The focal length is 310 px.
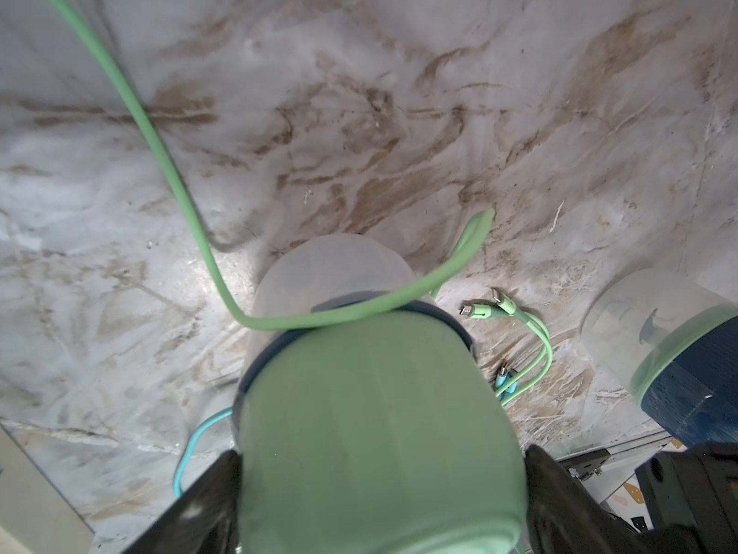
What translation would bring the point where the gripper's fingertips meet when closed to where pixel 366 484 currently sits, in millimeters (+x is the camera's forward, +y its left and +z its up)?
(-27, 5, 11)

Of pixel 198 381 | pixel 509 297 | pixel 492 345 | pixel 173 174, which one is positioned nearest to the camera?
pixel 173 174

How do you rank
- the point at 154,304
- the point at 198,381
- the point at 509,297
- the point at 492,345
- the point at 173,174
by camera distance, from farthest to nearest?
1. the point at 492,345
2. the point at 509,297
3. the point at 198,381
4. the point at 154,304
5. the point at 173,174

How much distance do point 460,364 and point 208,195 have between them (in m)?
0.109

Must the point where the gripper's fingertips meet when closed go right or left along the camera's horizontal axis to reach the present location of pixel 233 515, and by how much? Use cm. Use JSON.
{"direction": "left", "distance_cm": 4.1}

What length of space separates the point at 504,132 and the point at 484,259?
6.4cm

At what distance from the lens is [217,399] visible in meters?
0.179

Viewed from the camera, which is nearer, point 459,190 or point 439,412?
point 439,412

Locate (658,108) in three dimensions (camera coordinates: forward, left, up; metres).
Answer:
(0.157, -0.151, 0.082)

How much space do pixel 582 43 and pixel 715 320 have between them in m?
0.172

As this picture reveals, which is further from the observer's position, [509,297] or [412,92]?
[509,297]

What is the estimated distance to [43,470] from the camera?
0.171 metres

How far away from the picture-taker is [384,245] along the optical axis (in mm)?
155

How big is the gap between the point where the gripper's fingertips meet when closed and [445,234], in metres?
0.108

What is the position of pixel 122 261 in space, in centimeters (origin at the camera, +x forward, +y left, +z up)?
(12.8, 9.7, 0.6)

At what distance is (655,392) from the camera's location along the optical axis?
186mm

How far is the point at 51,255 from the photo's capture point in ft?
0.396

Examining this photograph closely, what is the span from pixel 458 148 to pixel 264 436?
0.130 m

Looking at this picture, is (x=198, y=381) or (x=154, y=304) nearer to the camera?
(x=154, y=304)

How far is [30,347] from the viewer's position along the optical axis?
0.446 feet

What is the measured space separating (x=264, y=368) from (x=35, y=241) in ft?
0.320

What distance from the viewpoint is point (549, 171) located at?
0.159 meters

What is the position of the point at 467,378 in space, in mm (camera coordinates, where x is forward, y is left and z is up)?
(89, -29, -28)

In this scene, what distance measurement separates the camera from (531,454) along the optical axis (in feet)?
0.276

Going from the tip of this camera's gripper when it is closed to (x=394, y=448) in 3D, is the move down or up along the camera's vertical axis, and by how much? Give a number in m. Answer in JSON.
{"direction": "up", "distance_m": 0.017}

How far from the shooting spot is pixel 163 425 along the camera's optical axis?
17.8 centimetres

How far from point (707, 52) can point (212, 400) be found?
306 mm
